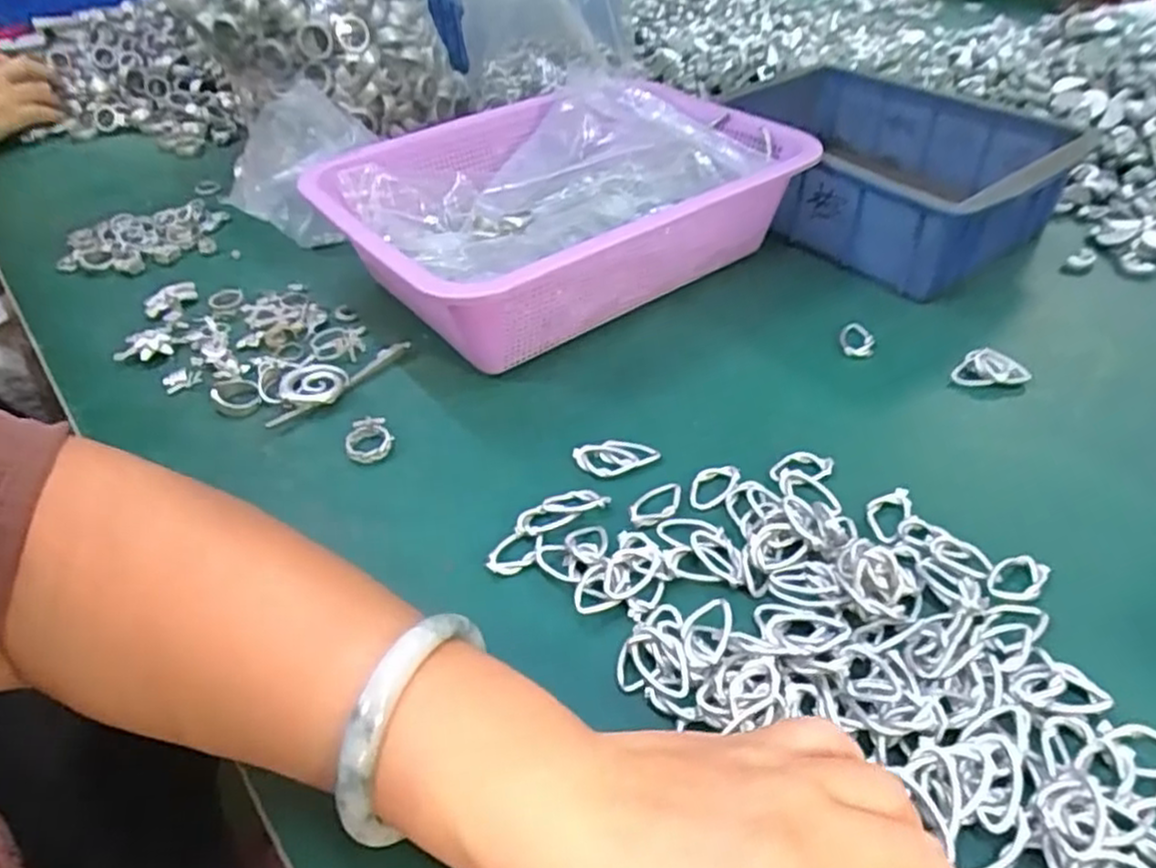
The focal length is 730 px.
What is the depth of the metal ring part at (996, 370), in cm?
42.5
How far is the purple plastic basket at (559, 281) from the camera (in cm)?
51.0
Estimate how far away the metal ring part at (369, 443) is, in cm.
40.2
